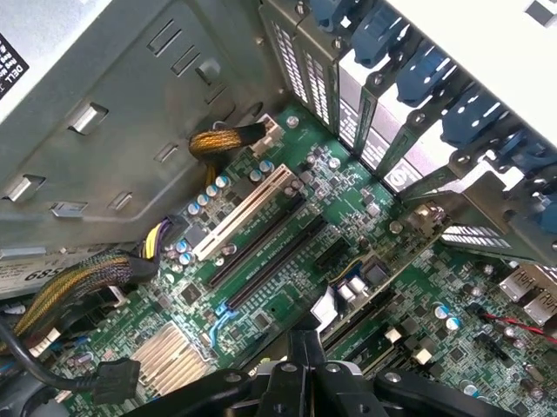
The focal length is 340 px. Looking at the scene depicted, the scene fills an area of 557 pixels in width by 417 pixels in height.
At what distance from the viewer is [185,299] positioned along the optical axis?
9.61 inches

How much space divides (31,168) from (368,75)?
0.131 meters

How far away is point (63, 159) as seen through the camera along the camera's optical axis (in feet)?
0.449

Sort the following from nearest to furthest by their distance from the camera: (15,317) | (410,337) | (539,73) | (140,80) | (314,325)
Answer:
(539,73)
(140,80)
(314,325)
(410,337)
(15,317)

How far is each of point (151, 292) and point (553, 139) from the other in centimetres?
24.5

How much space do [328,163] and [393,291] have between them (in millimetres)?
93

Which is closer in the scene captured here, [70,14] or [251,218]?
[70,14]

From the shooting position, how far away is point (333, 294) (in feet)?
0.560

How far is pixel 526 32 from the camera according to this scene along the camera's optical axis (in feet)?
0.249

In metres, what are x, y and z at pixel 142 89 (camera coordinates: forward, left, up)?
(0.138, 0.055, 0.050)

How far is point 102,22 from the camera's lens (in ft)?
0.341

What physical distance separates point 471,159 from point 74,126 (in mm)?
143

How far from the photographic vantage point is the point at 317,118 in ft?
0.761

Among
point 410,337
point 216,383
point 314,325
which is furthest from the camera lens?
point 410,337

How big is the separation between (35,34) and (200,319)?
192 mm

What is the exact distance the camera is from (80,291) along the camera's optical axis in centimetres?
17.2

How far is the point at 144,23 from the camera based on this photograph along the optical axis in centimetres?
11.5

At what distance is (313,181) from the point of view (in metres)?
0.233

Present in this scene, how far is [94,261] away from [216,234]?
0.257ft

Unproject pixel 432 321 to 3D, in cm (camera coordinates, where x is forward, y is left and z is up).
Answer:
(21.5, -9.8, -6.9)

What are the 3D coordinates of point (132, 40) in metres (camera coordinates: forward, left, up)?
(0.117, 0.050, 0.060)

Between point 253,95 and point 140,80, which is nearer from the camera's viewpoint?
point 140,80

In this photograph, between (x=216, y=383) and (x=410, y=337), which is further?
(x=410, y=337)
